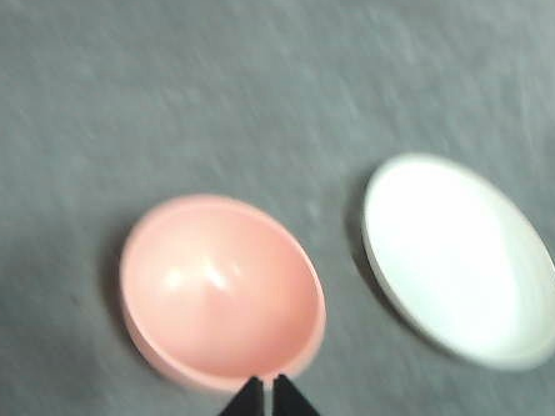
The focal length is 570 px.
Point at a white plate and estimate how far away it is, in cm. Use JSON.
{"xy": [458, 259], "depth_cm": 49.8}
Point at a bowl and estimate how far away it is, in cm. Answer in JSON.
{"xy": [223, 294], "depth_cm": 37.2}
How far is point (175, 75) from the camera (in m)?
0.467
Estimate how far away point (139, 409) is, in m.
0.318
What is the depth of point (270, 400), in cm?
32.9
